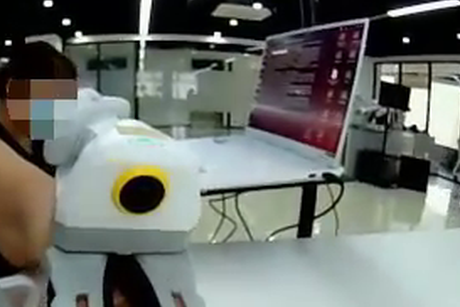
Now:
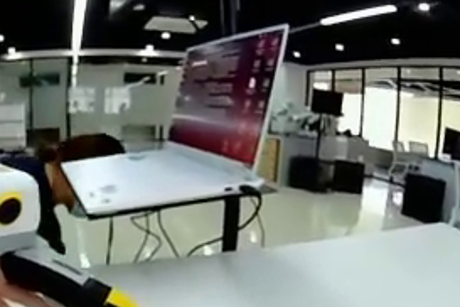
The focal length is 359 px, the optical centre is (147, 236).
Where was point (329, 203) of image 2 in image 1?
[394, 198]
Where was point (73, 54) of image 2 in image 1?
[140, 39]
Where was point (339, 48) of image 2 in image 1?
[406, 40]
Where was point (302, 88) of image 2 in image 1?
[369, 80]
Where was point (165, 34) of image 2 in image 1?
[233, 21]
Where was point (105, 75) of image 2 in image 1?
[172, 60]
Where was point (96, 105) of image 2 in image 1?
[164, 90]
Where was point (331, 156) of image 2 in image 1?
[397, 151]
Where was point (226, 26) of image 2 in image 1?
[306, 17]
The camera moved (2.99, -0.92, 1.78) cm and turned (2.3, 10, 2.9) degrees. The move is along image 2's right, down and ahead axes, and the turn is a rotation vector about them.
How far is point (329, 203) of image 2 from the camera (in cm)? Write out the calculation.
Same point in image 1: (394, 198)
Lens distortion: too large to triangulate
Estimated depth ≈ 408.3 cm
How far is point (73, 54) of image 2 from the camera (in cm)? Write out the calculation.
Same point in image 1: (140, 39)
Lens distortion: too large to triangulate
Estimated depth ≈ 493.2 cm
